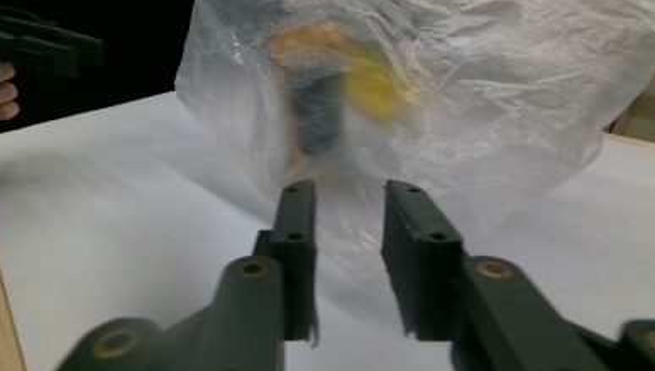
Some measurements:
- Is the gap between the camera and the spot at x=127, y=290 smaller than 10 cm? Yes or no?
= No.
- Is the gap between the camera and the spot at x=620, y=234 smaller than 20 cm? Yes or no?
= No.
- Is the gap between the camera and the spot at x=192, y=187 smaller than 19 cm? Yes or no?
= No.
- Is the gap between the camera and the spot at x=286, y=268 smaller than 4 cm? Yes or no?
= No.
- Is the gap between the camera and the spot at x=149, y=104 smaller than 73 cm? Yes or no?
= Yes.
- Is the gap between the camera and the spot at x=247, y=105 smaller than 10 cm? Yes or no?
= No.
